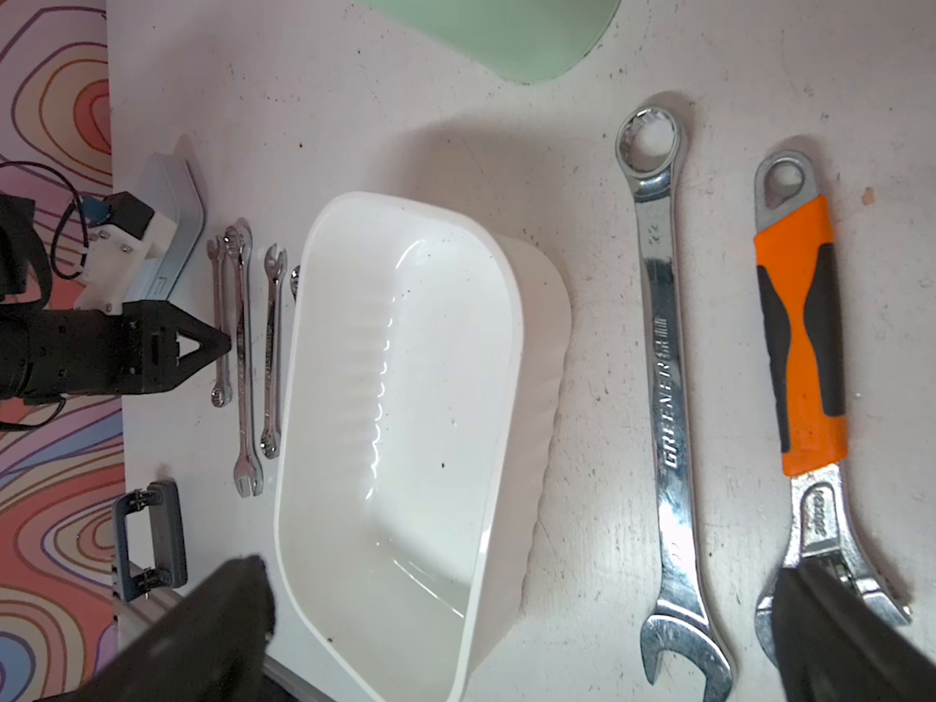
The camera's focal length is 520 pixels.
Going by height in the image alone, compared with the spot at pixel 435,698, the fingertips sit higher.
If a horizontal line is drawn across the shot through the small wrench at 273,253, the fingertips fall below it.
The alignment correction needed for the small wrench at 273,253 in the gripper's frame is 228 mm to the left and 84 mm down.
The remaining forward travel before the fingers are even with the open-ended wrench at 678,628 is 94 mm.
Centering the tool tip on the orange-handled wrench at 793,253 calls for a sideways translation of 102 mm to the right.
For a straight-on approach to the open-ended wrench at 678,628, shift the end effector 66 mm to the right and 155 mm down.
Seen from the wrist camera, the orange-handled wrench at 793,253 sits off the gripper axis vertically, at 7 mm up.
